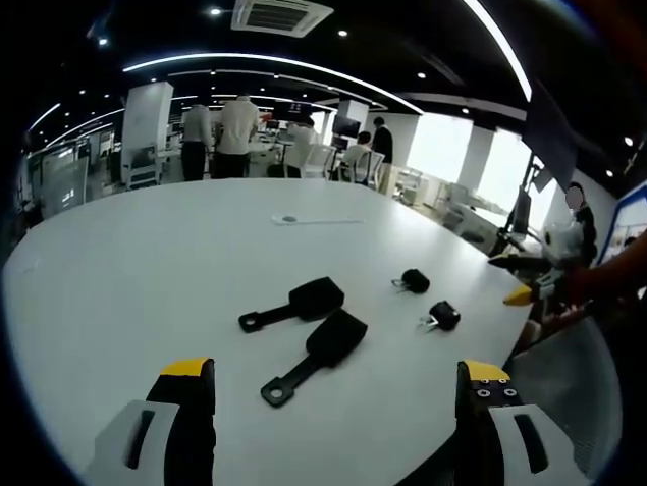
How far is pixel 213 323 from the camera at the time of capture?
0.862 feet

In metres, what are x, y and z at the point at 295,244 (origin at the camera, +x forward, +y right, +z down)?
(0.504, -0.065, 0.002)

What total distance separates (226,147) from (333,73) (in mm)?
3364

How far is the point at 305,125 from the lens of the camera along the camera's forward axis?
8.998ft

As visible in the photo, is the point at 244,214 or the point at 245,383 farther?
the point at 244,214

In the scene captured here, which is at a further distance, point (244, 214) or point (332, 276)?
point (244, 214)

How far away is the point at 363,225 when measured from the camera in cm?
69.1

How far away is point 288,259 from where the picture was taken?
0.44 m

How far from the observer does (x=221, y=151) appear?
7.738ft

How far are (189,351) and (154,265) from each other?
9.16 inches

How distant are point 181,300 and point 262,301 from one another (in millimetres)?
138

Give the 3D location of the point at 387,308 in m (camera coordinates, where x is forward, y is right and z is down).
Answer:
(0.354, 0.113, 0.114)

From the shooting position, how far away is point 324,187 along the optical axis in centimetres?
107.3

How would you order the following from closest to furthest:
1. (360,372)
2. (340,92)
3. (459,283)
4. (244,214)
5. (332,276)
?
(360,372)
(332,276)
(459,283)
(244,214)
(340,92)

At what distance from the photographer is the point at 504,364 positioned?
0.24m

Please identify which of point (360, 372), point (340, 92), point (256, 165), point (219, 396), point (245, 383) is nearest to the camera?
point (219, 396)

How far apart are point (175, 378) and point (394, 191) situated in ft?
15.21

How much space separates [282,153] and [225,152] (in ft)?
2.86

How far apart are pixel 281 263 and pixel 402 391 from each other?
0.32 meters

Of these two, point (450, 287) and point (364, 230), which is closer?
point (450, 287)

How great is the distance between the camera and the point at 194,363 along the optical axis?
0.08m

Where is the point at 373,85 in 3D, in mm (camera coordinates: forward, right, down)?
(4111, 1140, -3872)

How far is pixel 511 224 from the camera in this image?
0.81 meters
